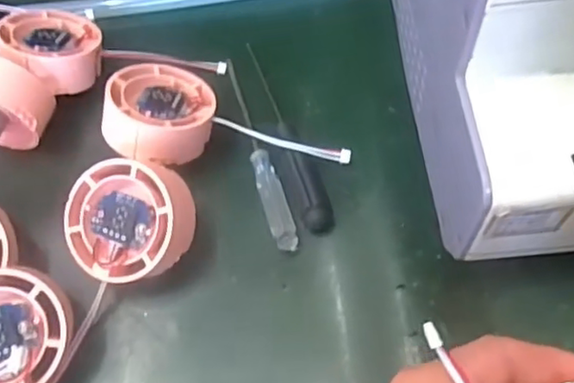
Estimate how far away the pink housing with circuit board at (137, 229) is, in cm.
28.1
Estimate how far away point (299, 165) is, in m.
0.312
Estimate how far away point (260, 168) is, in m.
0.310
